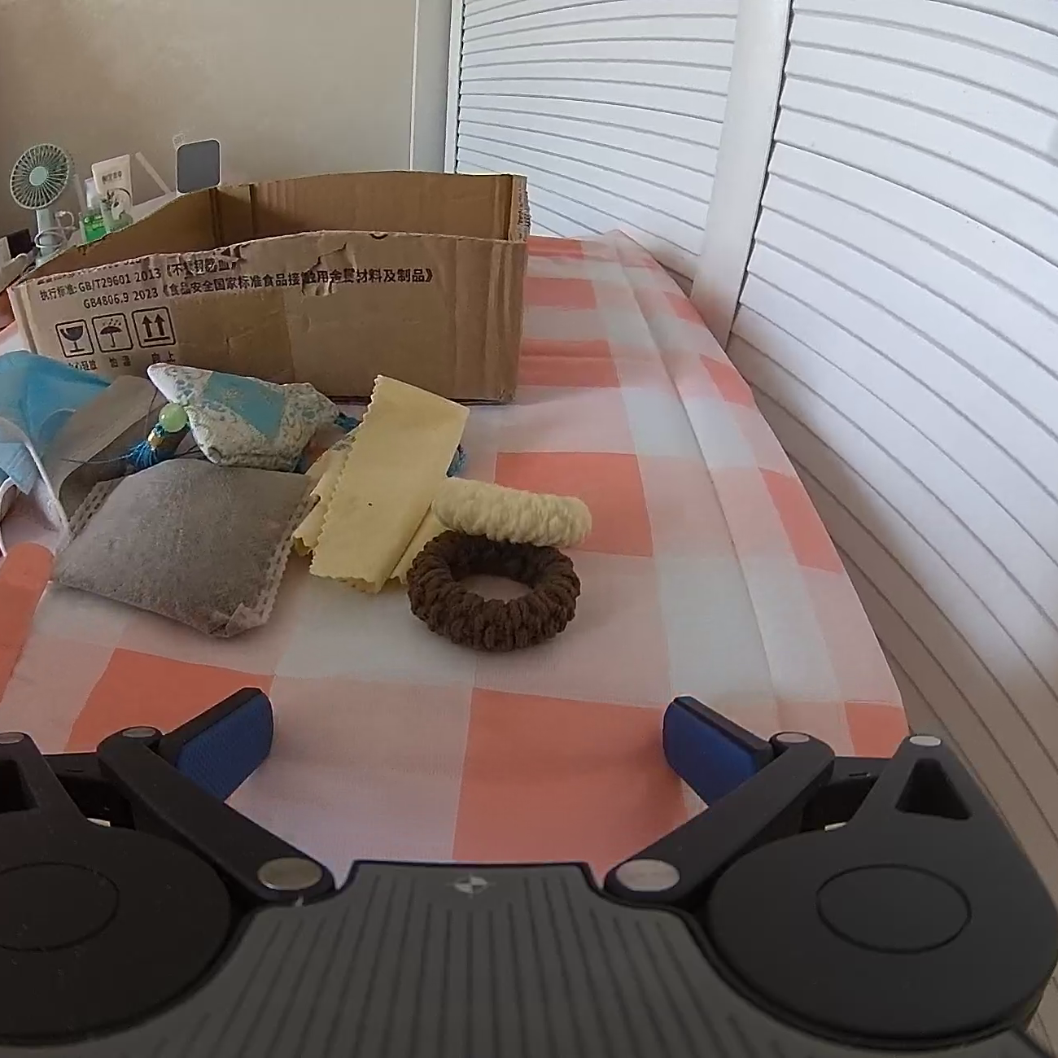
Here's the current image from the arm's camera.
**Question:** Which way should the camera pan to bring the grey pouch to the middle of the frame: left or right?
**Answer:** left

**Question:** Scanning this photo from top to bottom, which of the pink adhesive plaster or the patterned sachet at (246, 415) do you reach last?
**Answer:** the pink adhesive plaster

**Question:** Reading the objects left to right like words in a sentence, does the cream scrunchie come before or after the patterned sachet at (246, 415)?
**Answer:** after

**Question:** To help a person at the camera spot the cream scrunchie, should I tell them it's right or left of the pink adhesive plaster?
**Answer:** right

**Question:** A puck slides from the grey pouch horizontally toward the right border of the image. Will it go over the image's central vertical line?
**Answer:** yes

**Question:** Tearing strips off a print of this image starting at its top, which of the pink adhesive plaster or the patterned sachet at (246, 415) is torn away first?
**Answer:** the patterned sachet

